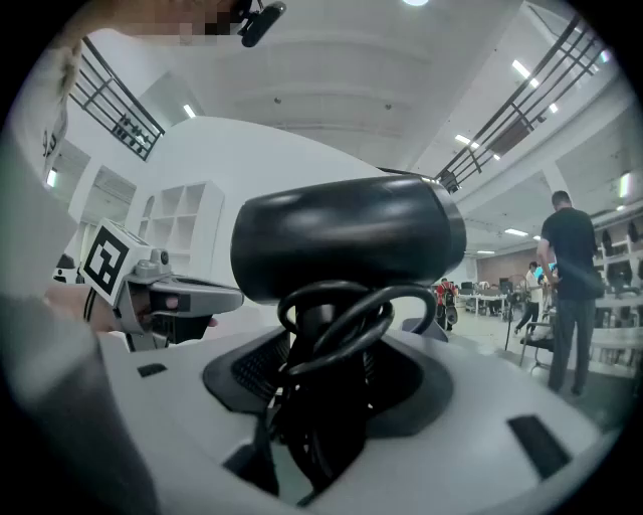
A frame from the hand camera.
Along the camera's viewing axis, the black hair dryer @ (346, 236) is 8.4 cm out.
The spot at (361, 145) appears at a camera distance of 403.5 cm.
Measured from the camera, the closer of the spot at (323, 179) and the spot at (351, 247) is the spot at (351, 247).
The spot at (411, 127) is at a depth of 307.6 cm.
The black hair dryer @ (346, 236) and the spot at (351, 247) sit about 0.7 cm from each other.
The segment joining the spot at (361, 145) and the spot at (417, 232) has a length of 530.6 cm.
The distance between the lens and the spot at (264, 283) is 9.2 cm.
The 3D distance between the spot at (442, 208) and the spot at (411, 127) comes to 512.4 cm.
